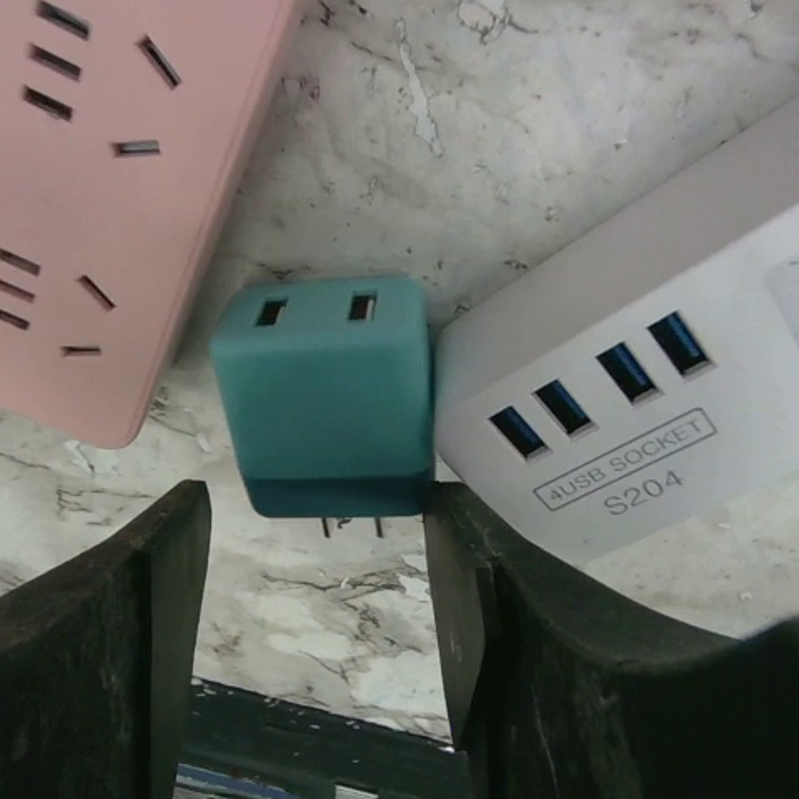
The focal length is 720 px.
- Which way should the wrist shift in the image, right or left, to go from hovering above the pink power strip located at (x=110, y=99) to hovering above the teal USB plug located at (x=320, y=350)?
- right
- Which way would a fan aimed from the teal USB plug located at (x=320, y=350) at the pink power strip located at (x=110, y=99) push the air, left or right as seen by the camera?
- left
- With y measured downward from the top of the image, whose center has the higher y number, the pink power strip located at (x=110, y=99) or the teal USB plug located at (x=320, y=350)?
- the teal USB plug
